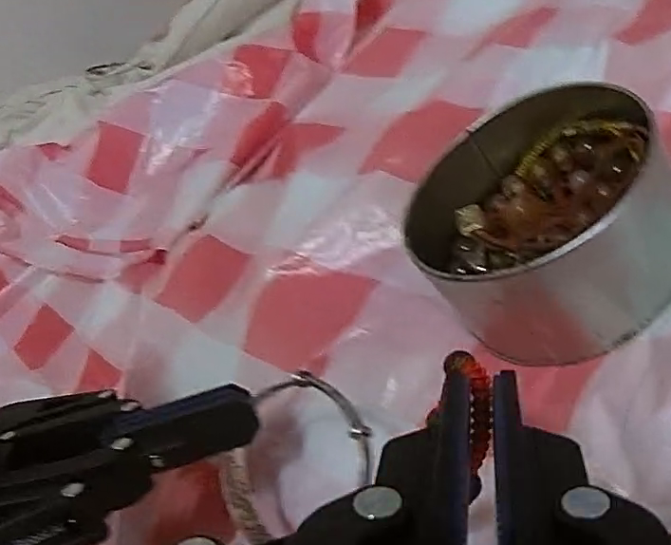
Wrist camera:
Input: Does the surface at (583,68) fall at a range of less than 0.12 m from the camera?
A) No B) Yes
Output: A
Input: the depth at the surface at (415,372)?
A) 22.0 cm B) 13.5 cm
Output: A
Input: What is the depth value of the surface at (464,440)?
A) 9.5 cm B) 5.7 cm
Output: A
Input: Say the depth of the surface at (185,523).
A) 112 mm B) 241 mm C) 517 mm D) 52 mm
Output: B
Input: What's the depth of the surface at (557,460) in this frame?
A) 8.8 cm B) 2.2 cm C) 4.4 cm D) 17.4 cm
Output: A
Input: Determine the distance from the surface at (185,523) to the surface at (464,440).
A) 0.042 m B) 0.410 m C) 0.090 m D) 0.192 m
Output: D
